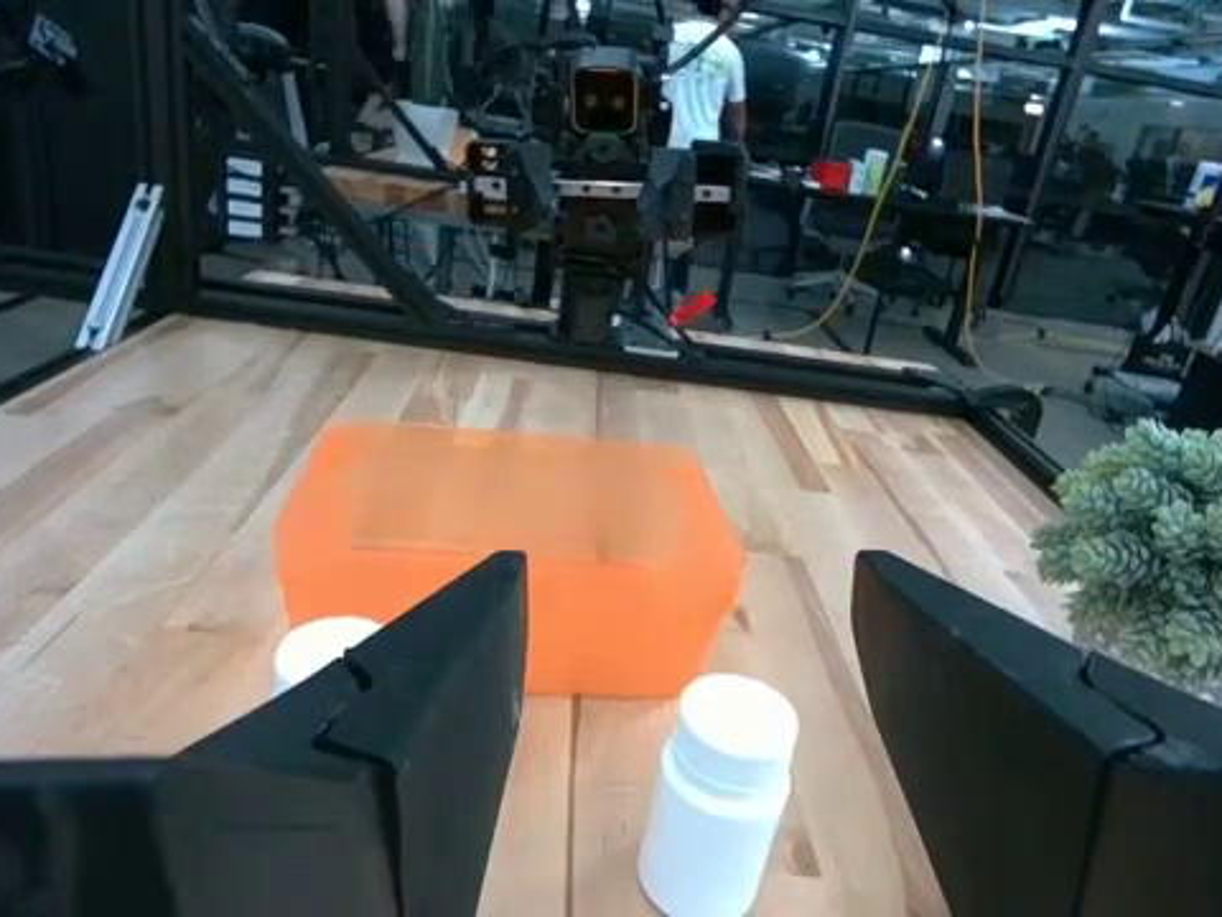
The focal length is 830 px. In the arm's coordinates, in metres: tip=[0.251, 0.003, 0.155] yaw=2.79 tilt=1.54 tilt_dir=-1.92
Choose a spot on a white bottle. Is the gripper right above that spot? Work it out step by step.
White bottle: at (724, 760)
Spot straight below the gripper: below the picture
Error right in the picture ≈ 0.027 m
Error up in the picture ≈ 0.088 m
Picture right, in the arm's axes = (cos(yaw), sin(yaw)) = (cos(2.79), sin(2.79)) = (-0.939, 0.344)
Picture up, in the arm's axes = (-sin(yaw), cos(yaw)) = (-0.344, -0.939)
Move = error right · picture right + error up · picture up = 0.027 · (-0.939, 0.344) + 0.088 · (-0.344, -0.939) = (-0.056, -0.073) m
New position = tip + move = (0.251, 0.003) + (-0.056, -0.073) = (0.195, -0.070) m
Length of the move = √((-0.056)² + (-0.073)²) = 0.092 m
Lined up (within 0.02 m)? 0.092 ≥ 0.02, so no
